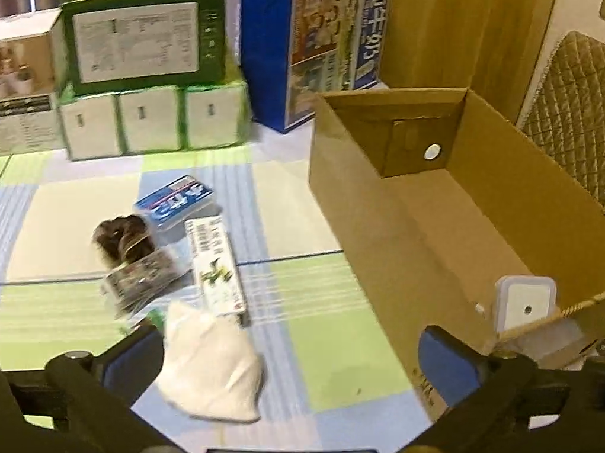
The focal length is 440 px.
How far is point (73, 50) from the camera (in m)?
0.471
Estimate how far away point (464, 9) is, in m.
0.805
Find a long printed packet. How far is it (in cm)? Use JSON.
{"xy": [218, 272], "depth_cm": 41.5}
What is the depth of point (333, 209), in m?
0.493
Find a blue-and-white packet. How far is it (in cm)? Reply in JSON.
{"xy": [178, 206], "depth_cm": 47.1}
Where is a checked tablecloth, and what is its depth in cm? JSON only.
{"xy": [8, 215], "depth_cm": 47.9}
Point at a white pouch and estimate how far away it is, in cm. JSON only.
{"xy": [213, 369], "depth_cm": 32.8}
